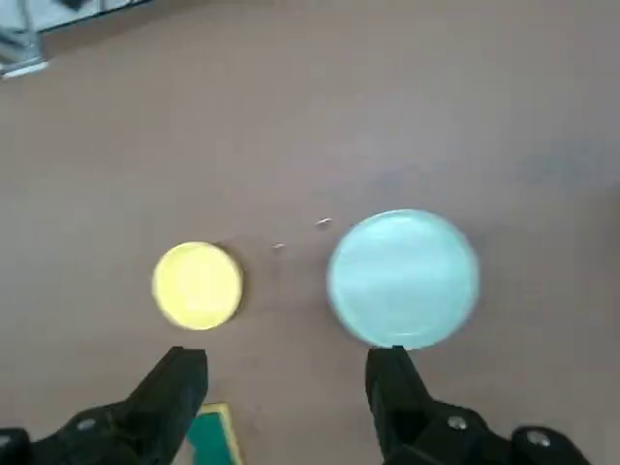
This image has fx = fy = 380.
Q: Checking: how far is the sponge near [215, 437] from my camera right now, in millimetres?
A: 549
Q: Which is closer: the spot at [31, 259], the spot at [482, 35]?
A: spot at [482, 35]
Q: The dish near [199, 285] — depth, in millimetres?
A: 536
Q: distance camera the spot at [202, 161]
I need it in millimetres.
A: 523
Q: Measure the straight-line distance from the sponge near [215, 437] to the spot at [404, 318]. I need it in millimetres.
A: 329
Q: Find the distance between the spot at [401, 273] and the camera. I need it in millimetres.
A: 495
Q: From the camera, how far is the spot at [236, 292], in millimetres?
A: 490
